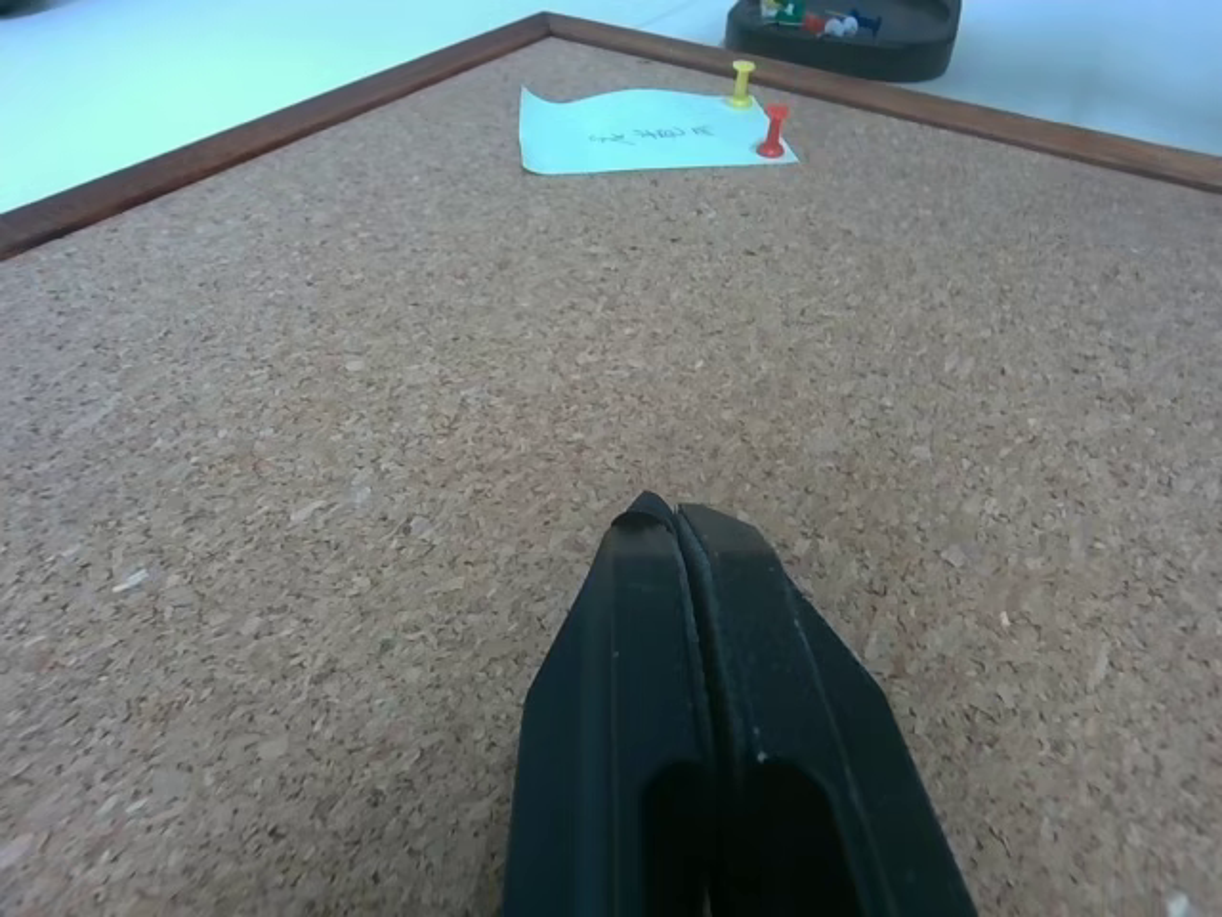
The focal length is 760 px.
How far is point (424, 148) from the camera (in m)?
0.21
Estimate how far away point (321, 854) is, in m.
0.08
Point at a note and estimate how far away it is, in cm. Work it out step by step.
Location: (634, 128)
Edges: (519, 131), (764, 134)
Span in the image = √((764 − 519)² + (134 − 131)²) = 245 px
Actual span ≈ 7.2 cm
Distance from the camera = focal length × actual span ÷ span in the image = 760 × 7.2 ÷ 245 = 22.3 cm
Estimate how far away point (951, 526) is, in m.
0.12
